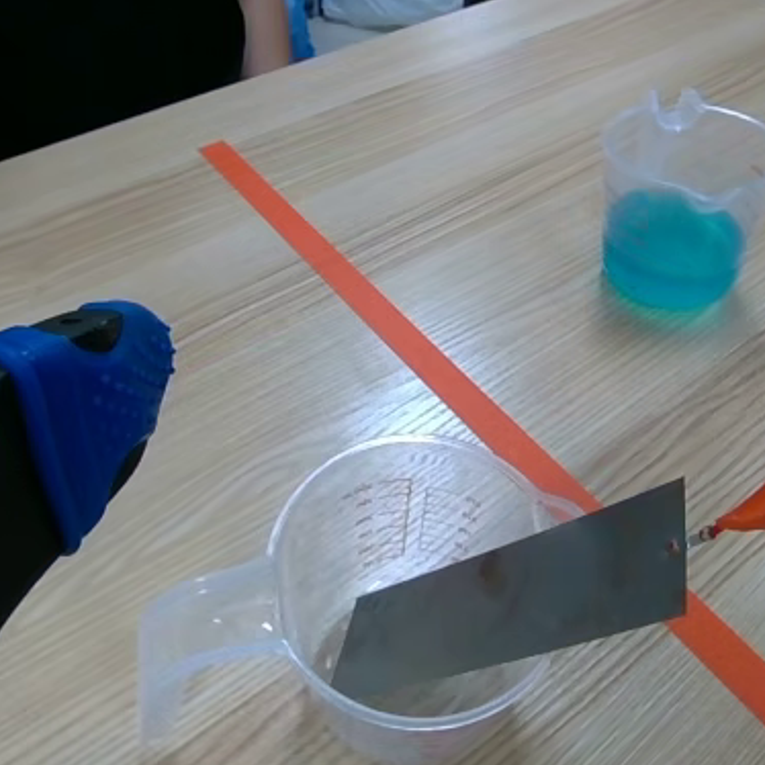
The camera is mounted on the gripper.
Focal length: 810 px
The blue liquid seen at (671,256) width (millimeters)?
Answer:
About 71 millimeters.
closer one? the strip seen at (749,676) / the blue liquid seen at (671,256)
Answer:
The strip.
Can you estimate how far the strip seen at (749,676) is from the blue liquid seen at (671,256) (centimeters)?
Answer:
About 20.0 centimeters.
